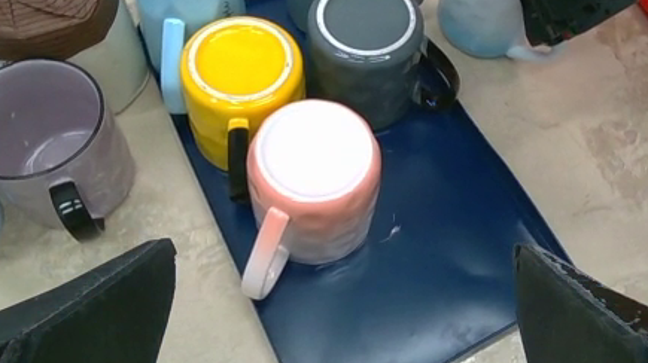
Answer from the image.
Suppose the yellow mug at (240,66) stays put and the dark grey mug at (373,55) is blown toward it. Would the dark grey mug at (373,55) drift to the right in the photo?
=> no
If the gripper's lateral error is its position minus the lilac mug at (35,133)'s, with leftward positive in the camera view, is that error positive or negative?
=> negative
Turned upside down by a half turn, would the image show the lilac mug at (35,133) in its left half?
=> no
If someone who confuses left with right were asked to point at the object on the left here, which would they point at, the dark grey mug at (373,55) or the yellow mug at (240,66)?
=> the dark grey mug
